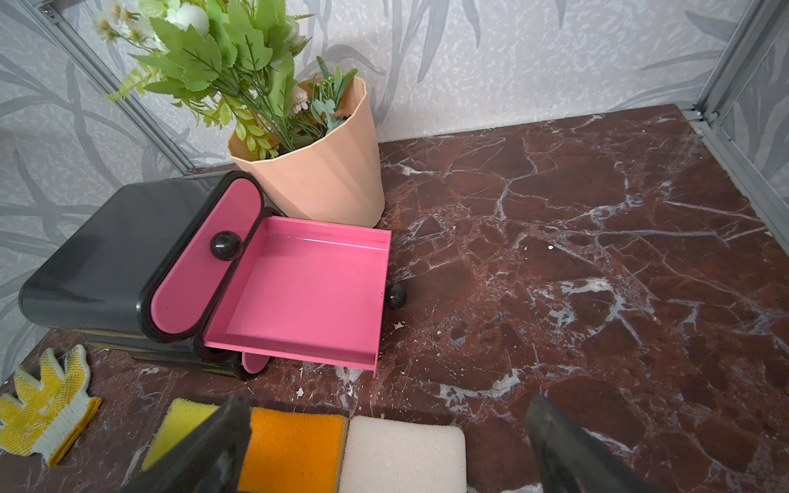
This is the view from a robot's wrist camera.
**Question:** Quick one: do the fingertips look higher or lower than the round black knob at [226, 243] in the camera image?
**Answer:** lower

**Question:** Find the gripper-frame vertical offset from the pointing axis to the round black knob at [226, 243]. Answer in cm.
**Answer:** 3.5cm down

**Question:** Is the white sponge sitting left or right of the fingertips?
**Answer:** right

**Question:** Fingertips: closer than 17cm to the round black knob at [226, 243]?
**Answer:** no

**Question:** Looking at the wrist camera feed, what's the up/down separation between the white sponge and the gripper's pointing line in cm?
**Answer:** 18.4cm down

